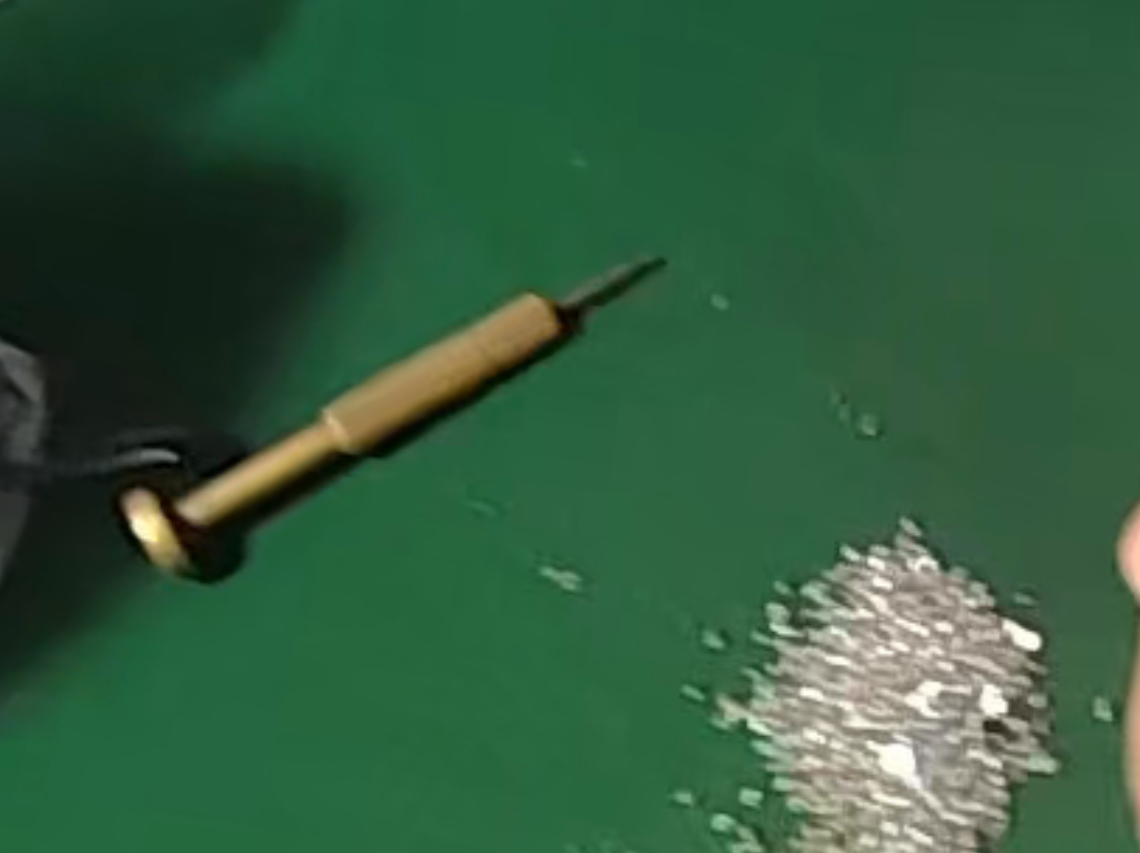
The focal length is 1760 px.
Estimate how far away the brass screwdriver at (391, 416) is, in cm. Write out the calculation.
Edge pixels: (126, 533), (663, 265)
True size across the line of sight ≈ 10.0 cm
Size in pixels = √((663 − 126)² + (533 − 265)²) = 600 px
Depth = focal length × true size / size in pixels = 1760 × 10.0 / 600 = 29.3 cm
